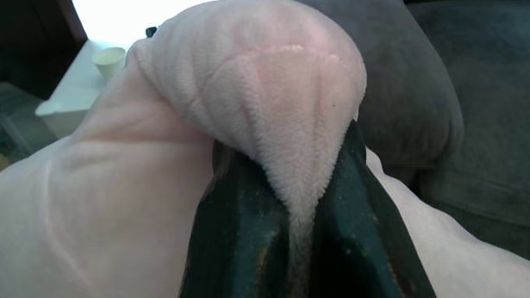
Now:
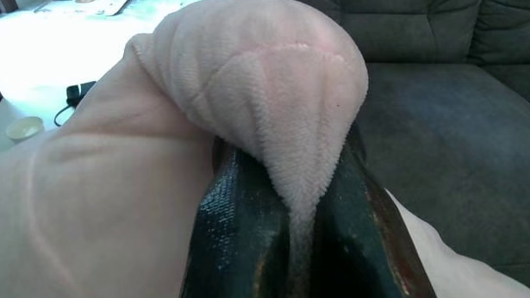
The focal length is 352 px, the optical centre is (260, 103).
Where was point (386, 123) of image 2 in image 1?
[508, 49]
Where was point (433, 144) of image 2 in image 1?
out of view
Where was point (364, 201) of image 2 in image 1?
on the gripper
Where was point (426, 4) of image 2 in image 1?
out of view
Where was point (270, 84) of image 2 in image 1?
moved
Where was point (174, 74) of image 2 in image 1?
moved
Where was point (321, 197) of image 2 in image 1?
on the gripper
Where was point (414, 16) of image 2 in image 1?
out of view
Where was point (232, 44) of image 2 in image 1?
moved
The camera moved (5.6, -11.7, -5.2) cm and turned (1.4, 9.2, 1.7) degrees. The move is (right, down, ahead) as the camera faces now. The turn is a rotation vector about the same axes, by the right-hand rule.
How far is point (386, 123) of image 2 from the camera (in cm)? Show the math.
Match in image 1: (508, 49)
Lens distortion: small
Corrected for the turn = (508, 49) rotated by (-1.4, -9.2, -1.7) degrees = (429, 56)
Disparity in y = 56 − 123 = -67 px
Pixels from centre = 56 − 103 = -47 px
Depth = (focal length × move down − pixels from centre × move ahead) ÷ disparity = (352 × (-11.7) − (-47) × (-5.2)) ÷ (-67) = (-4118.4 − 244.4) ÷ (-67) = -4362.8 ÷ (-67) = 65.1 cm
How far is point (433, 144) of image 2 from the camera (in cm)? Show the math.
Match in image 1: out of view, so can't triangulate
Depth ≈ 60.6 cm
